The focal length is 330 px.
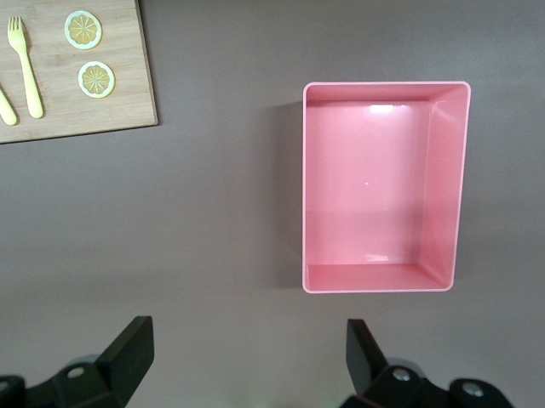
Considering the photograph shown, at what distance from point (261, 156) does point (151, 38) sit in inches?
10.64

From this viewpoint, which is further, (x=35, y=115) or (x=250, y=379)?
(x=250, y=379)

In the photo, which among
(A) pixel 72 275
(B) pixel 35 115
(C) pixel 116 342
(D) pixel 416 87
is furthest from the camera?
(A) pixel 72 275

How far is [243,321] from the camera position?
0.641 m

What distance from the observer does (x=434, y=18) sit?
0.544m

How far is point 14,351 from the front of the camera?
2.140 feet

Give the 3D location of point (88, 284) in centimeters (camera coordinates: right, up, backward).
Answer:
(-35.6, -15.2, -62.7)

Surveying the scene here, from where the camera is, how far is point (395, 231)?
609 millimetres

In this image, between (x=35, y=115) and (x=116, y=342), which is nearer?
(x=116, y=342)

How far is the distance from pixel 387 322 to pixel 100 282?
0.560 m

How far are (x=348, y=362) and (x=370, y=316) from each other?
54.2 centimetres

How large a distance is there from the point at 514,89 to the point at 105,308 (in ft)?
2.782

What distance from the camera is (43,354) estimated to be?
0.653m

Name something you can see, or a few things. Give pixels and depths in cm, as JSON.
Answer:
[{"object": "bin", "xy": [457, 188], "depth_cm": 49.8}]

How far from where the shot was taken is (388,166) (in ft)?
1.930

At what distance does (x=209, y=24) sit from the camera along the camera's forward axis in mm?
547

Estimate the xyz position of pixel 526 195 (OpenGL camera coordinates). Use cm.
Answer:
(46.0, 1.9, -59.6)

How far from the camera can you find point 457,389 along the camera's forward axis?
96 mm
